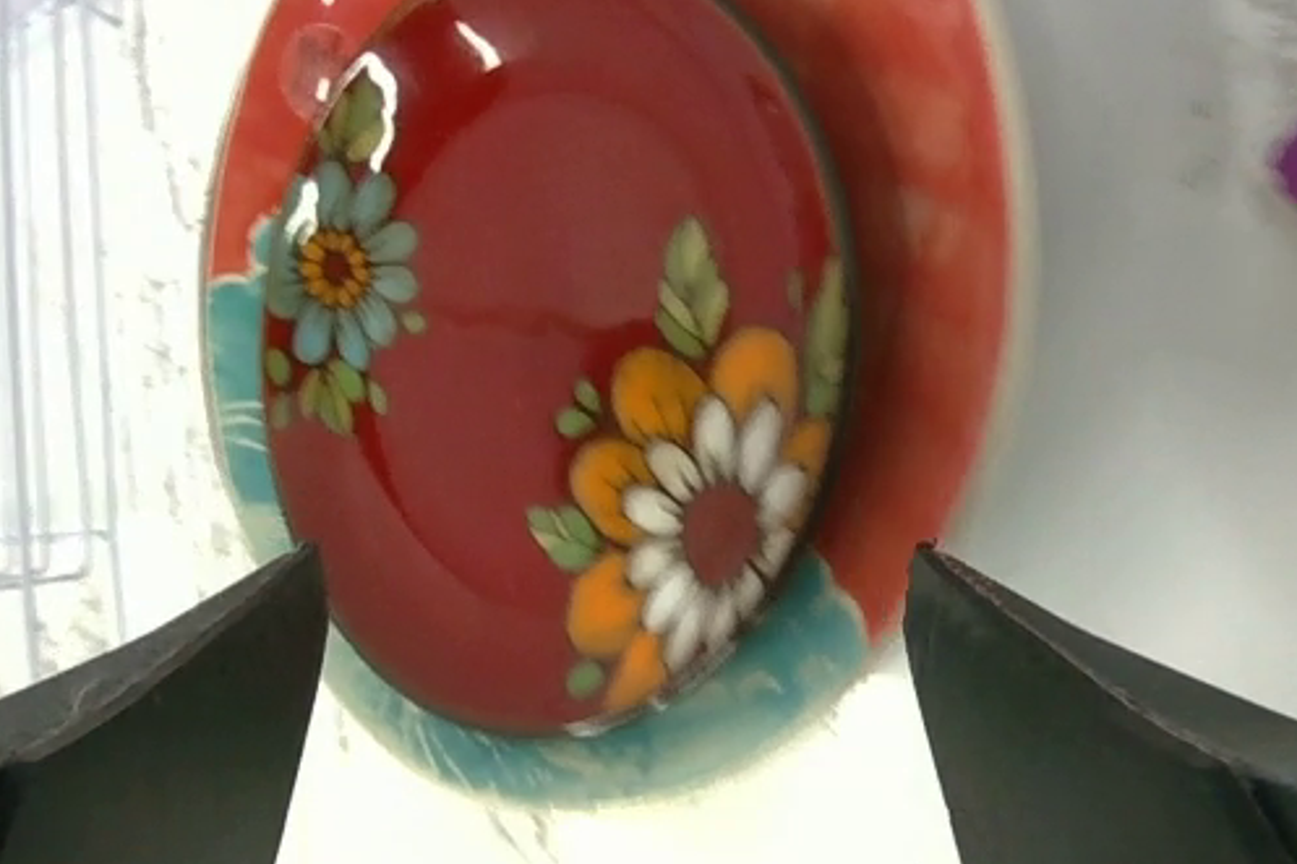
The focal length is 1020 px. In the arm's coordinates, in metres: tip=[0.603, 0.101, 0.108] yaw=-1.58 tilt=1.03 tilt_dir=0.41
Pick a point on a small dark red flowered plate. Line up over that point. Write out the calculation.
Small dark red flowered plate: at (554, 330)
Going straight down, the gripper lands at: (729, 559)
Gap right in the image ≈ -0.045 m
Gap up in the image ≈ 0.045 m
Image right, in the arm's axes = (cos(yaw), sin(yaw)) = (cos(-1.58), sin(-1.58)) = (-0.009, -1.000)
Image up, in the arm's axes = (-sin(yaw), cos(yaw)) = (1.000, -0.009)
Move = gap right × image right + gap up × image up = -0.045 × (-0.009, -1.000) + 0.045 × (1.000, -0.009) = (0.045, 0.045) m
New position = tip + move = (0.603, 0.101) + (0.045, 0.045) = (0.648, 0.146) m
Distance to move = √(0.045² + 0.045²) = 0.064 m
Lined up to begin with (within 0.02 m)? 0.064 ≥ 0.02, so no
